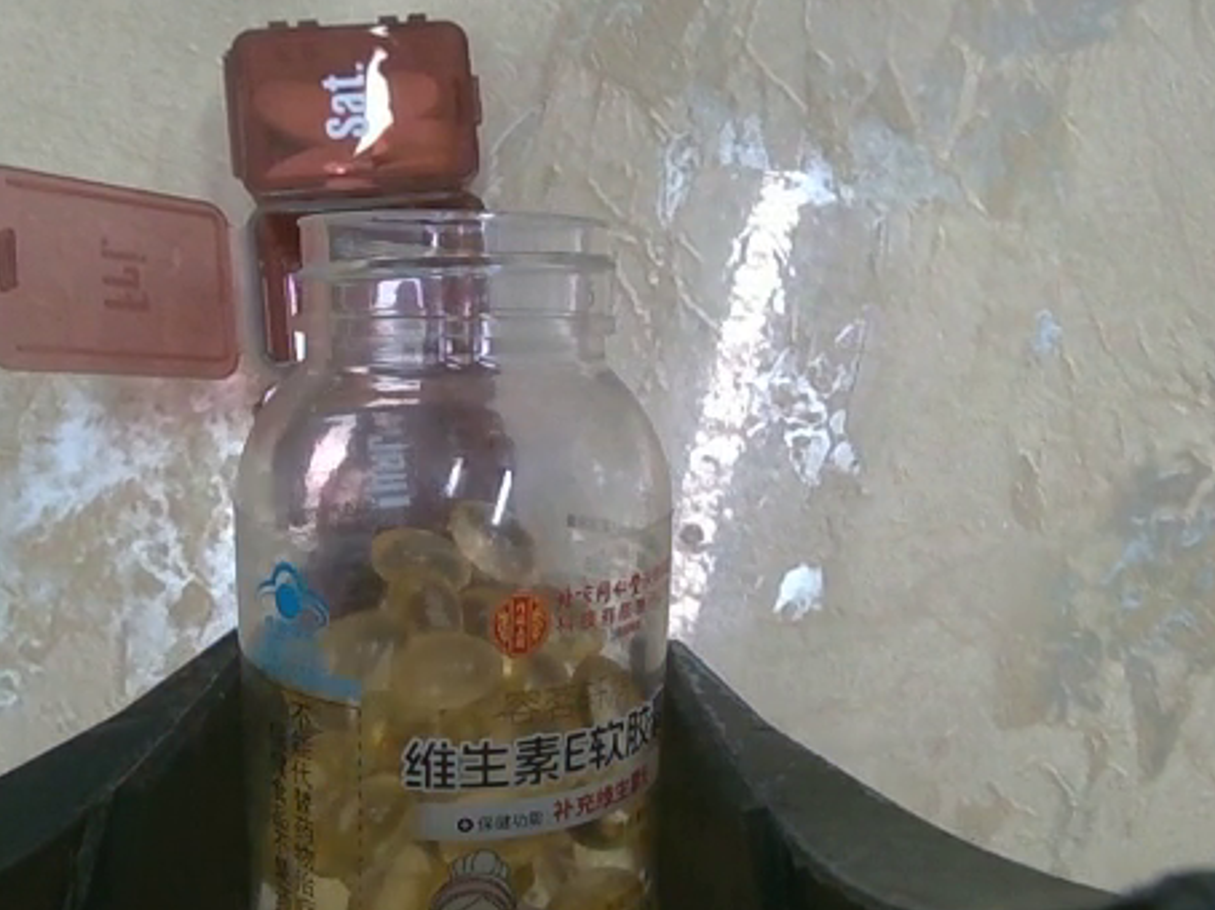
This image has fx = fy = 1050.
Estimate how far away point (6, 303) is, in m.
0.137
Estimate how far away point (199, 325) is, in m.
0.158
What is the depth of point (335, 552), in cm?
10.5
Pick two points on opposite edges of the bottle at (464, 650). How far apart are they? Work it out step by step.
True size ≈ 4.7 cm
Endpoints: (242, 650), (665, 650)
Apparent size = 665 - 242 = 423 px
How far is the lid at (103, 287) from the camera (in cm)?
15.2
